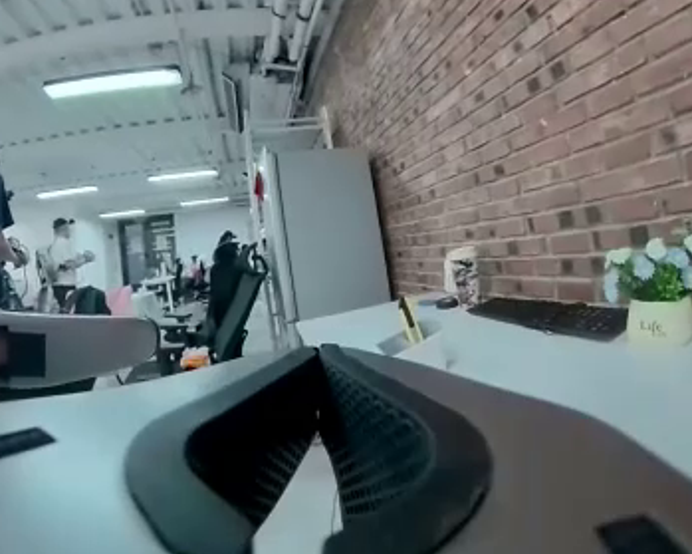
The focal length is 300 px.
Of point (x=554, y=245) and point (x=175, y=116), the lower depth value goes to point (x=554, y=245).
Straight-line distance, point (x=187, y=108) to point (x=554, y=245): 12.3 feet.
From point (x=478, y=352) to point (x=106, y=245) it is 15.0 feet.
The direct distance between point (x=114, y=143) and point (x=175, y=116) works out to 3.4 feet.
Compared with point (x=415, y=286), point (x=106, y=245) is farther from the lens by 6.6 feet.
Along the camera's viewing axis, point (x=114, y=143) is 10.0 feet out.
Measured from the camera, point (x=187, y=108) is 9.4 feet away.
